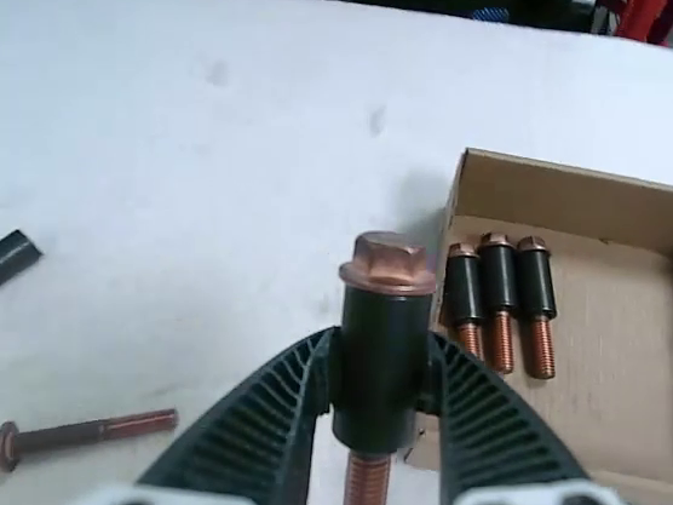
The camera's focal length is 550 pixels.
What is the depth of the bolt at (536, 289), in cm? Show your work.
True size ≈ 7.4 cm
Edges: (530, 236), (546, 378)
Apparent size = √((546 − 530)² + (378 − 236)²) = 143 px
Distance = focal length × true size / apparent size = 550 × 7.4 / 143 = 28.5 cm
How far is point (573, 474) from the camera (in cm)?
8.5
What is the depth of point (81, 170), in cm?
31.7
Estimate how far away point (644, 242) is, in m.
0.311
